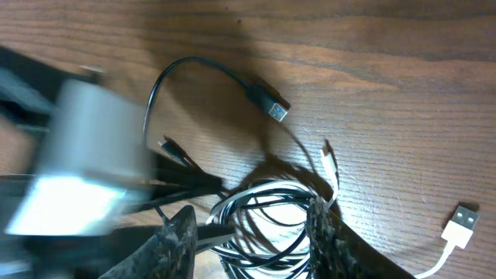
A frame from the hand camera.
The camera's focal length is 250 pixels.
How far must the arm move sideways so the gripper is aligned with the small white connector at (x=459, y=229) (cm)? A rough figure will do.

right by 15 cm

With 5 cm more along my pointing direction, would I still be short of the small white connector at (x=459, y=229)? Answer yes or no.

yes

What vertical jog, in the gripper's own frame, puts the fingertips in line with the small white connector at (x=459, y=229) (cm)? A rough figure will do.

down by 6 cm

